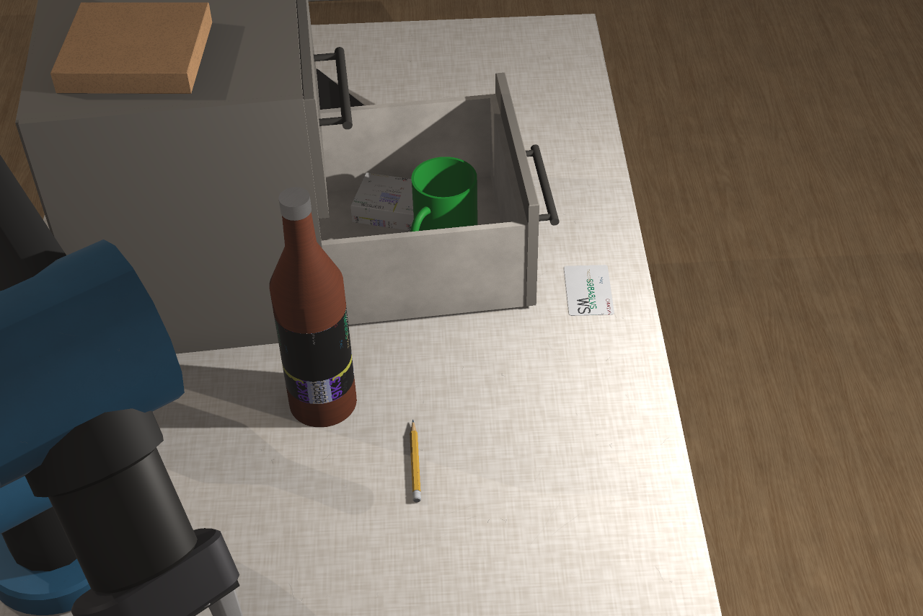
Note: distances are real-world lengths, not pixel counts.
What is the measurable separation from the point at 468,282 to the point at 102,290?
79.7 cm

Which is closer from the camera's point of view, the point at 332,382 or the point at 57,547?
the point at 57,547

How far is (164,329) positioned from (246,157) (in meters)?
0.60

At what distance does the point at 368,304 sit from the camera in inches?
60.35

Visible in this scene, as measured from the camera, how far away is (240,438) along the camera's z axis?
4.730 ft

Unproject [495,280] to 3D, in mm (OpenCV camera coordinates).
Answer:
(39, -32, 1533)

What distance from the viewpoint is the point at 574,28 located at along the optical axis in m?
2.00

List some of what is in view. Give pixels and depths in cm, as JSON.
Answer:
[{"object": "card", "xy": [588, 290], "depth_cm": 159.5}]

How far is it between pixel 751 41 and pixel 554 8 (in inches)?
18.80

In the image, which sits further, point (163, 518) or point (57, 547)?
point (57, 547)

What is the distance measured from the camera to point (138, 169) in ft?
4.39

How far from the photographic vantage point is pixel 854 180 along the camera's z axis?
2.69m

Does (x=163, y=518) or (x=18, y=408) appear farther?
(x=163, y=518)

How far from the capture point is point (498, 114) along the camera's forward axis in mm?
1623

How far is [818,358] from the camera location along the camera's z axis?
2.35 m

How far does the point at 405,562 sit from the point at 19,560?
37.7cm

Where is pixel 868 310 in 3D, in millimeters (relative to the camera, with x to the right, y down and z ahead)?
(755, 5, 2432)

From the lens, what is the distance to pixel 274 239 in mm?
1428
